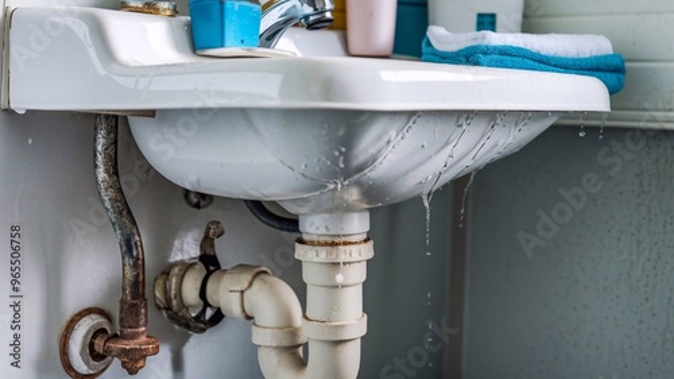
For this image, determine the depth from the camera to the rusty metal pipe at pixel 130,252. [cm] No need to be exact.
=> 118 centimeters
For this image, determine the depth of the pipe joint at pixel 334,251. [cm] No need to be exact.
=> 116 centimeters
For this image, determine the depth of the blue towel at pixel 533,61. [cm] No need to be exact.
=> 129 centimeters
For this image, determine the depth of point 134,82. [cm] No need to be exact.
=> 103 centimeters
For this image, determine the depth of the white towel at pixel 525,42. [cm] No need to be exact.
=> 130 centimeters
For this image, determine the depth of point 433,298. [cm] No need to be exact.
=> 157 centimeters
